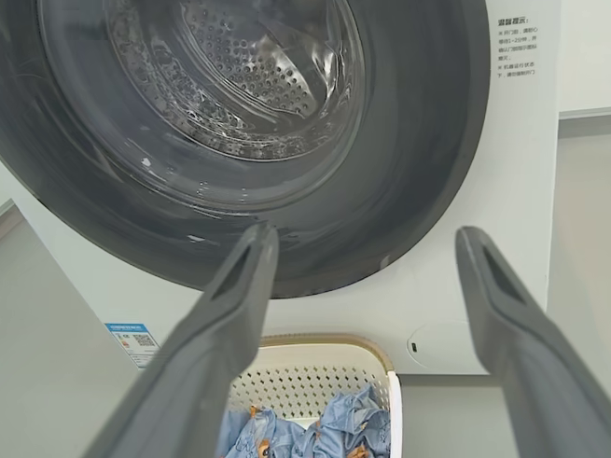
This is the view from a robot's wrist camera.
the surface at <377, 149> depth value (centimeters): 37
depth to the surface at <535, 1> (centimeters): 29
camera-to-surface at <18, 386> distance (centimeters): 76
farther item, the surface at <565, 315> vs the surface at <523, 151>: surface at <565, 315>
viewer distance to the surface at <202, 242> (centimeters): 48
lens-to-surface at <366, 203> distance (centimeters): 40
straight-line distance the surface at <523, 151> to the surface at <18, 386> (centimeters): 81
